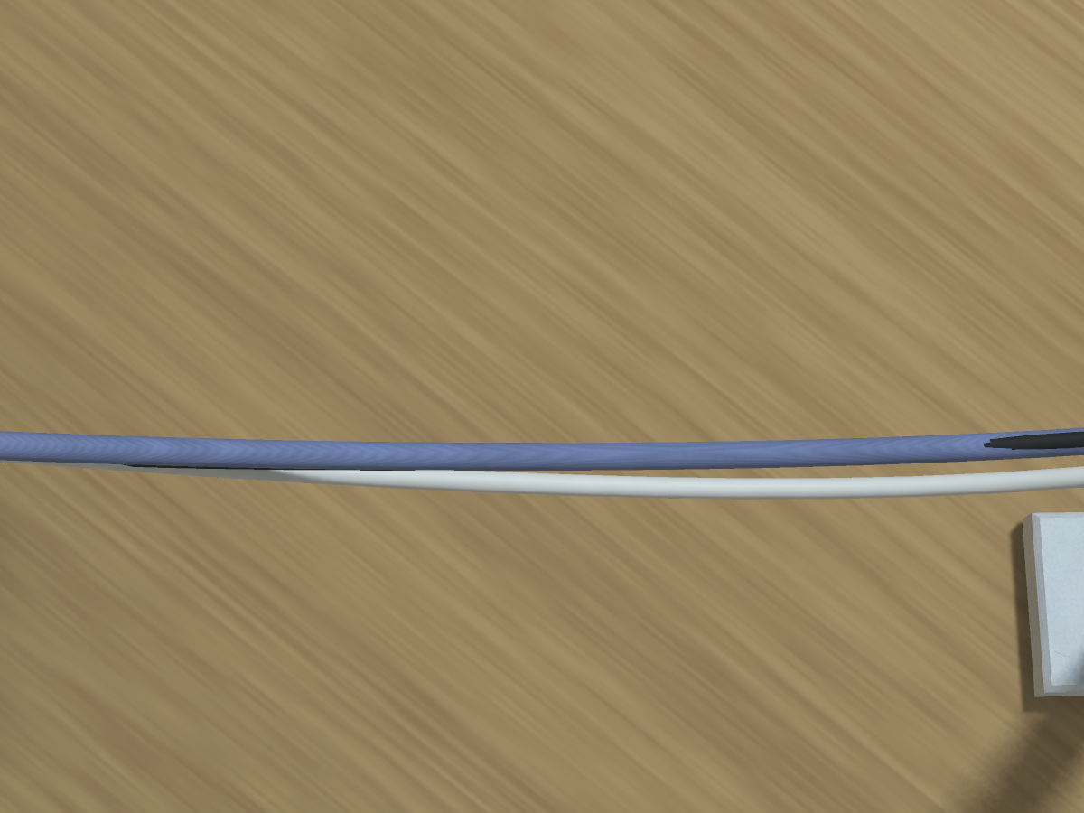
Pixel (x=1076, y=669) is how far from the camera? Tell me briefly.
Answer: Measured from the camera, pixel (x=1076, y=669) is 861 mm away.
Can you measure pixel (x=1076, y=669) to pixel (x=684, y=541)? Tell me briefly.
Answer: The actual distance between pixel (x=1076, y=669) and pixel (x=684, y=541) is close to 125 mm.
Work out how far pixel (x=695, y=96) is from the camera's viewpoint. Tell me briefly.
Answer: Pixel (x=695, y=96) sits 905 mm from the camera.
What's the range from the camera to pixel (x=1007, y=452)? Tell me briefly.
Answer: The depth of pixel (x=1007, y=452) is 624 mm.
What's the camera depth reading for pixel (x=783, y=647)? Tell me briefly.
Answer: Looking through the camera, pixel (x=783, y=647) is about 869 mm away.
Depth reading at pixel (x=531, y=806)? Tell me briefly.
Answer: The z-distance from the camera to pixel (x=531, y=806) is 851 mm.
